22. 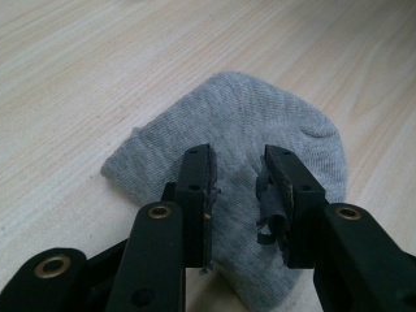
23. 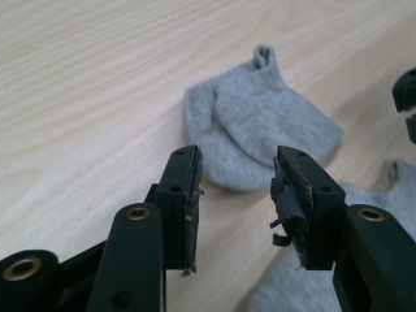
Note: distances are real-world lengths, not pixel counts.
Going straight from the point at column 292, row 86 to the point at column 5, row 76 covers 18.5 centimetres.
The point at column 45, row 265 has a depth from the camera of 5.9 centimetres.
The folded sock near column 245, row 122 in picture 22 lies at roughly 11.5 centimetres from the camera.
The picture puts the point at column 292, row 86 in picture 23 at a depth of 19.8 centimetres.
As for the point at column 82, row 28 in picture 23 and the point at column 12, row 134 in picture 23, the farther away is the point at column 82, row 28 in picture 23.
